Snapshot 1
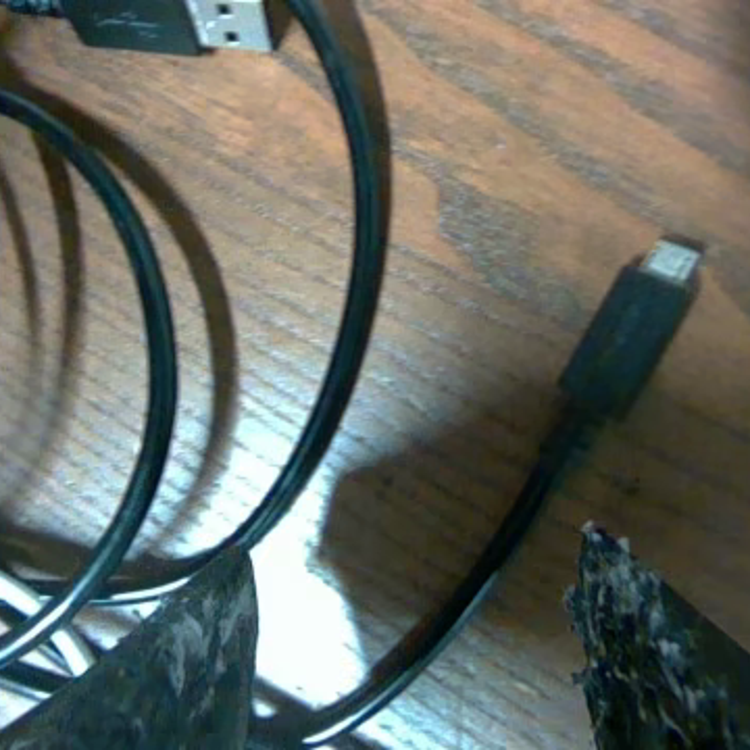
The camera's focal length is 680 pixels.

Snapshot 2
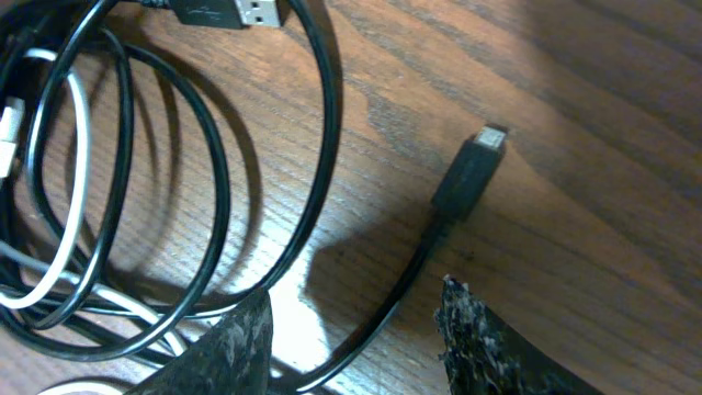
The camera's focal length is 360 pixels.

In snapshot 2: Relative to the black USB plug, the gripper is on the left.
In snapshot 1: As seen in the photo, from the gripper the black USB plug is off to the right.
